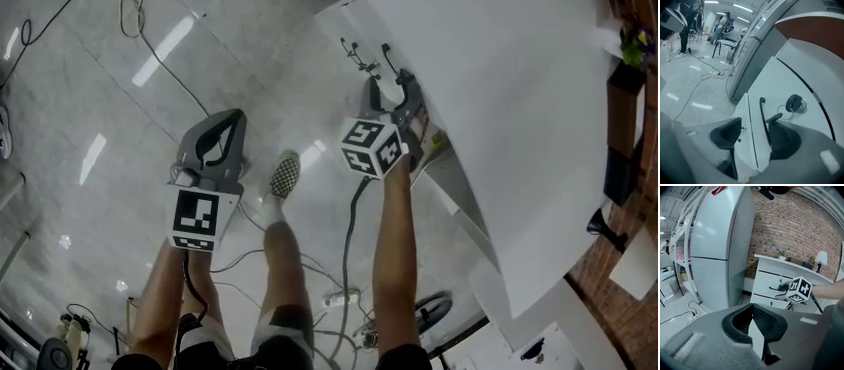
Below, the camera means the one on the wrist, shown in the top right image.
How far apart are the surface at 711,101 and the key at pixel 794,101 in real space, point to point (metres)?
0.746 m
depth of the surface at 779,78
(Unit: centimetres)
12.2 cm
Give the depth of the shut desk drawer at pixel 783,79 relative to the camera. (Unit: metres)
0.106 m
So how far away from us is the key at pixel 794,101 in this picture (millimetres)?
63 mm
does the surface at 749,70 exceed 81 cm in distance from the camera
No
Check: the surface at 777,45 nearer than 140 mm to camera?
No
